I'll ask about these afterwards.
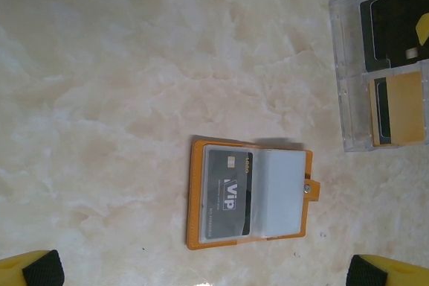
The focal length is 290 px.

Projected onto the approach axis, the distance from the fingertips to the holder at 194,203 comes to 16.1 cm.
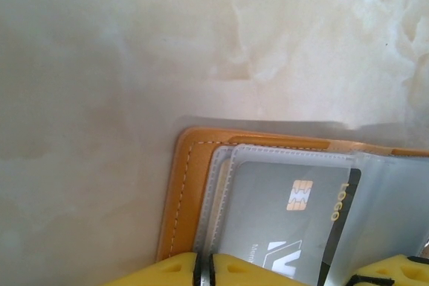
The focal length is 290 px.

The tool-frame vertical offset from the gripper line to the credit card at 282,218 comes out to 0.8 cm up.
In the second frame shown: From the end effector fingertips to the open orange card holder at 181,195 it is 2.7 cm.
